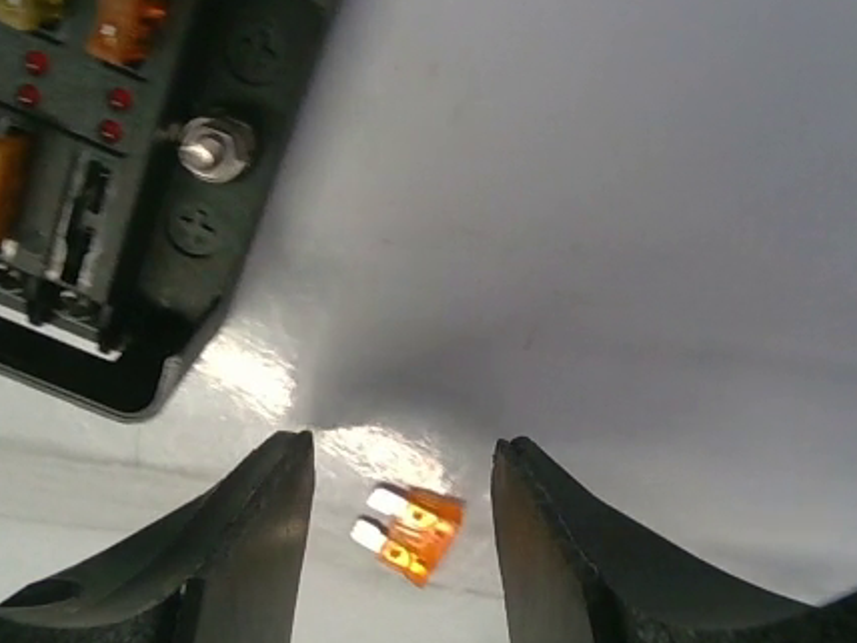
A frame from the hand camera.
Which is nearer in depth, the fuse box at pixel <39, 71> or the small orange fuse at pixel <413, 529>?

Of the fuse box at pixel <39, 71> and the small orange fuse at pixel <413, 529>, the camera is closer to the fuse box.

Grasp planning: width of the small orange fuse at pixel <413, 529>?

A grasp on the small orange fuse at pixel <413, 529> requires a jaw opening of about 1.9cm.

